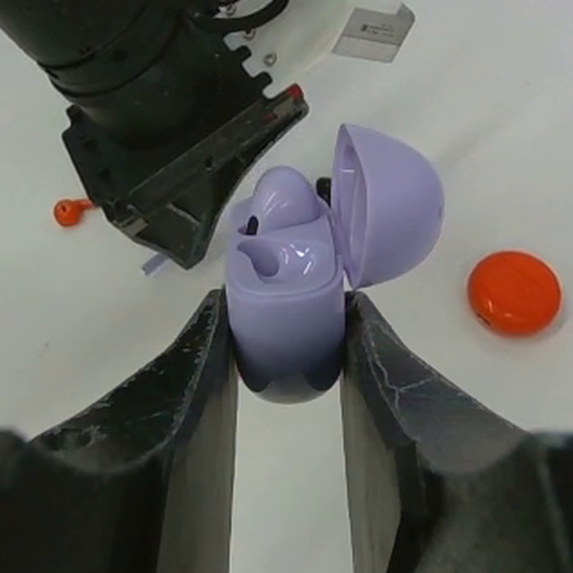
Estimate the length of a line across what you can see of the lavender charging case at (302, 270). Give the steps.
Real size ≈ 4.7 cm
Endpoints: (236, 360), (397, 142)
Apparent size = sqrt((397 - 236)^2 + (360 - 142)^2) = 271 px
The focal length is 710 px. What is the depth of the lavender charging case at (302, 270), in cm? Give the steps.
Depth = focal length * real size / apparent size = 710 * 4.7 / 271 = 12.3 cm
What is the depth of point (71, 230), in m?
0.422
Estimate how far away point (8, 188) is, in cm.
44.2
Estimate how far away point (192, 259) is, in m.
0.373
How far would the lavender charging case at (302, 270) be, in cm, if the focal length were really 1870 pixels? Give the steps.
Depth = focal length * real size / apparent size = 1870 * 4.7 / 271 = 32.4 cm
